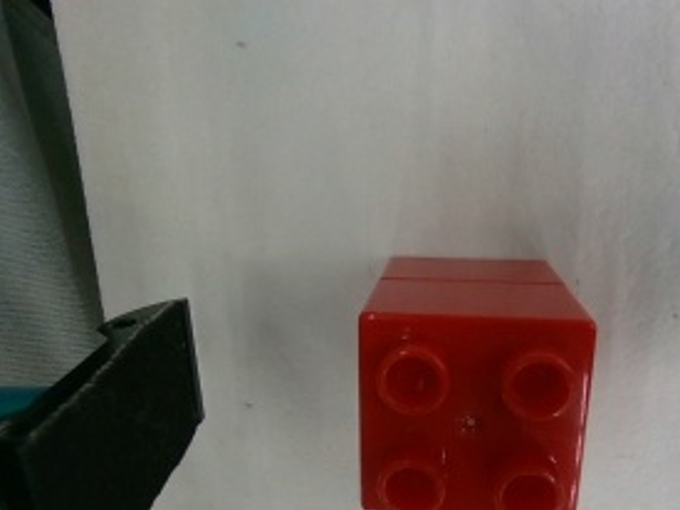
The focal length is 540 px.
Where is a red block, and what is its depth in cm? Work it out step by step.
Pixel: (476, 392)
Edge pixels: (359, 385), (586, 394)
Span in the image = √((586 − 359)² + (394 − 385)²) = 227 px
True span ≈ 3.0 cm
Distance from the camera = focal length × true span / span in the image = 540 × 3.0 / 227 = 7.1 cm
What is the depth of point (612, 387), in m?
0.11
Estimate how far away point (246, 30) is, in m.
0.10
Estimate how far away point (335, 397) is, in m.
0.12
